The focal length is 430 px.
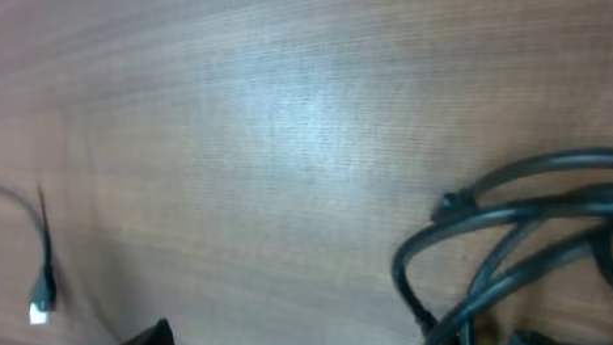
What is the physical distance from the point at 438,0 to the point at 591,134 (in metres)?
0.087

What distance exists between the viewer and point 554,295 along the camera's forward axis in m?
0.164

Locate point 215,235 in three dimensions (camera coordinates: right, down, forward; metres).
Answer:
(-0.058, 0.041, 0.278)

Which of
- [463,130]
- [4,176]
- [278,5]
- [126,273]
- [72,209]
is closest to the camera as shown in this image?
[463,130]

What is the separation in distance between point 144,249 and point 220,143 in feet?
0.368

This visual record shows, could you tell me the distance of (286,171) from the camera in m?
0.242

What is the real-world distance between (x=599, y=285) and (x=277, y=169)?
166 millimetres

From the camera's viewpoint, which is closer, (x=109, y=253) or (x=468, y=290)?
(x=468, y=290)

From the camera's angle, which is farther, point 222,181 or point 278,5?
point 222,181

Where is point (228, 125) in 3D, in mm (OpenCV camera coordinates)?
(-47, -28, 266)

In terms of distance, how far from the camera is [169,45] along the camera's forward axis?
294mm

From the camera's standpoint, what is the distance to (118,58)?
32.7 cm

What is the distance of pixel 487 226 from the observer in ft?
0.581

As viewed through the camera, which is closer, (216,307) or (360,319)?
(360,319)

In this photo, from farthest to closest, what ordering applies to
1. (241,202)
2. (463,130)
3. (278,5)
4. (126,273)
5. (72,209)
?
(72,209), (126,273), (241,202), (278,5), (463,130)

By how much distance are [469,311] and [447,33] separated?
123 millimetres

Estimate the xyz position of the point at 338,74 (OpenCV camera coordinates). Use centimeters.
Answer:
(1.7, -5.0, 21.9)

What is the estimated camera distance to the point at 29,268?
0.429 metres

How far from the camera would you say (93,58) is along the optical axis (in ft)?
1.134

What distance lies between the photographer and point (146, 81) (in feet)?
1.015

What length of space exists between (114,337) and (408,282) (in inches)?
10.50

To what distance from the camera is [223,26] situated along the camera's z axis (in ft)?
0.867

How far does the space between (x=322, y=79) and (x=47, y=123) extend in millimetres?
286
